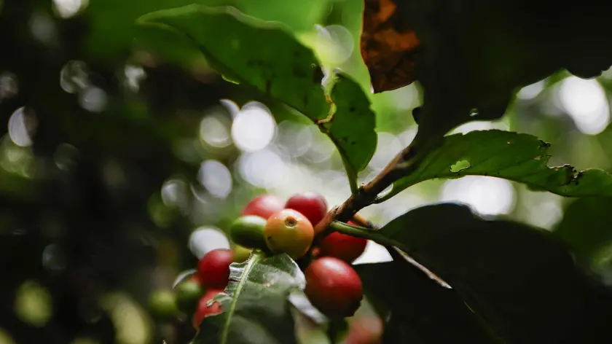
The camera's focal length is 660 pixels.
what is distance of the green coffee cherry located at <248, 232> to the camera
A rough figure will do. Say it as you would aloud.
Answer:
Sixteen centimetres
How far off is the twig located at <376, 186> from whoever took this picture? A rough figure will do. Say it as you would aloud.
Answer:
Fifteen centimetres
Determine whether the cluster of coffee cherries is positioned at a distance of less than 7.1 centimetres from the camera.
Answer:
No
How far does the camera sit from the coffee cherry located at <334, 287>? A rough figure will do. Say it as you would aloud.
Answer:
Sixteen centimetres
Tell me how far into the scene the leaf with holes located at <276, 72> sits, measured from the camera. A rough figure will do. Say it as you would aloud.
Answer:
Fifteen centimetres
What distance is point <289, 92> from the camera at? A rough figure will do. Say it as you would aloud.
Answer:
Sixteen centimetres
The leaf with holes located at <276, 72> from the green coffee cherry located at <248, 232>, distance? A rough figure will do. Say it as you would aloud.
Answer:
Four centimetres
